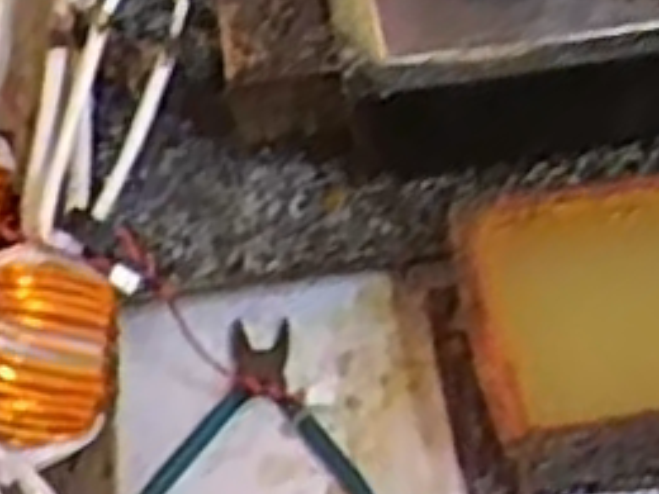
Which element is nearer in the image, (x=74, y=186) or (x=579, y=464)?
(x=579, y=464)

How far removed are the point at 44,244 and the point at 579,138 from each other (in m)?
0.298

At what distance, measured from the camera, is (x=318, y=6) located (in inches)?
30.35

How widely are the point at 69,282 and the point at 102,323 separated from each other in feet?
0.080

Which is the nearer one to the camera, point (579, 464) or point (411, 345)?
point (579, 464)

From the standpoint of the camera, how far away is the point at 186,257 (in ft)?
2.526

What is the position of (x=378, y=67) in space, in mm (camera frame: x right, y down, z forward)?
(25, -90, 722)

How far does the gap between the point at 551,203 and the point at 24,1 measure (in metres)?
0.342

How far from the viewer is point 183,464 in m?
0.701

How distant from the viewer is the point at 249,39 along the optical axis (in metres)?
0.763

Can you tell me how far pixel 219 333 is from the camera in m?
0.739

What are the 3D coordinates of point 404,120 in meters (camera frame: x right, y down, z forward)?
(0.039, -0.067, 0.758)

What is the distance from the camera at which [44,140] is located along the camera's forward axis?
735mm

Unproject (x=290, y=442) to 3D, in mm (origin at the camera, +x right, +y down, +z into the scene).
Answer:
(-18, 93, 707)

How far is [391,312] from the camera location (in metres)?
0.742

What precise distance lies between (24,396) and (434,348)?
7.84 inches

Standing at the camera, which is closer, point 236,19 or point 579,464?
point 579,464

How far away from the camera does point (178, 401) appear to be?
72.6 cm

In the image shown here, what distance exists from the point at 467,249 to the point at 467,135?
0.384ft

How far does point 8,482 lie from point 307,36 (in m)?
0.264

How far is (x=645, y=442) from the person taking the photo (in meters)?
0.632
